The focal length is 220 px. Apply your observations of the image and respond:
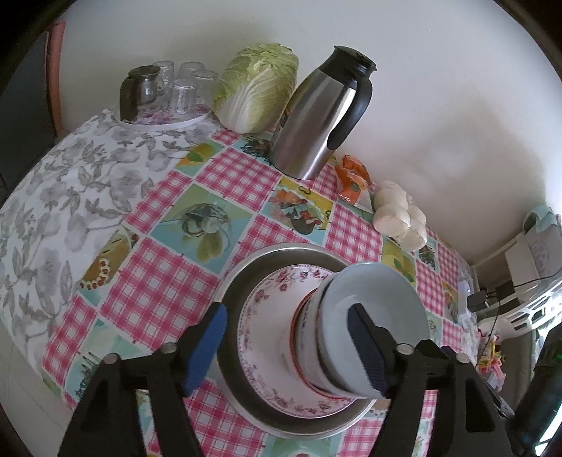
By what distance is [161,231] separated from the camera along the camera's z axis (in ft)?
0.85

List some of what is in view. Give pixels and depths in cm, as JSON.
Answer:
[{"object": "orange packet", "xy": [351, 179], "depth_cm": 40.9}, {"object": "cabbage", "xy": [256, 84], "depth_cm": 29.3}, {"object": "pale blue bowl", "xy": [379, 292], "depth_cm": 17.8}, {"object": "steel pan", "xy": [234, 281], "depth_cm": 21.0}, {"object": "floral plate", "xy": [267, 316], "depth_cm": 22.8}, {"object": "steel thermos jug", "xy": [316, 116], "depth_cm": 30.8}]

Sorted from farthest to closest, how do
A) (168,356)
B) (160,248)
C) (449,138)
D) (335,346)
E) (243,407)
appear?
1. (449,138)
2. (160,248)
3. (243,407)
4. (335,346)
5. (168,356)

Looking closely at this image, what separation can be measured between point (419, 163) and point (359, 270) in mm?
496

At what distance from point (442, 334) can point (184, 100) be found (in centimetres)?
76.4

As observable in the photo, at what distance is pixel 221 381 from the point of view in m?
0.15

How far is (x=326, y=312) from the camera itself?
0.14 meters

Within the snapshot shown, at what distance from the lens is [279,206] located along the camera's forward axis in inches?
13.97

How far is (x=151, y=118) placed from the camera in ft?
1.14

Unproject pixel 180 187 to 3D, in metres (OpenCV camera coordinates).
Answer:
(-0.163, -0.094, 0.301)

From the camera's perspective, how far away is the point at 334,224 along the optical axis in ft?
1.27

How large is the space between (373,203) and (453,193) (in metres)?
0.31

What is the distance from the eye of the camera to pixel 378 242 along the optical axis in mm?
412

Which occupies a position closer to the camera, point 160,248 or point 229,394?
point 229,394

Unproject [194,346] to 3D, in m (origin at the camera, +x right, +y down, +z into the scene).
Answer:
(-0.036, 0.039, 0.073)

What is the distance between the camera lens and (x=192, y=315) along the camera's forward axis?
0.753 feet

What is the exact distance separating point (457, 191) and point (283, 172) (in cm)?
52.3

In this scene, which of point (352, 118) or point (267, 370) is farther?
point (352, 118)
